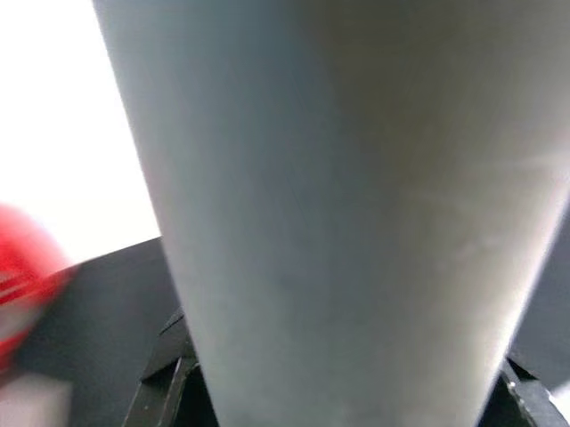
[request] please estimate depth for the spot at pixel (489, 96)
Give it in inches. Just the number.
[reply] 1.8
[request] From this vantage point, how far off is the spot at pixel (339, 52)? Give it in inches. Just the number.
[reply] 1.7
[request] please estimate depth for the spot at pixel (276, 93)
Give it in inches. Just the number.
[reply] 1.8
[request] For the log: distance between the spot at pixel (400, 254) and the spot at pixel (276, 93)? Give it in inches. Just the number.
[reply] 1.1
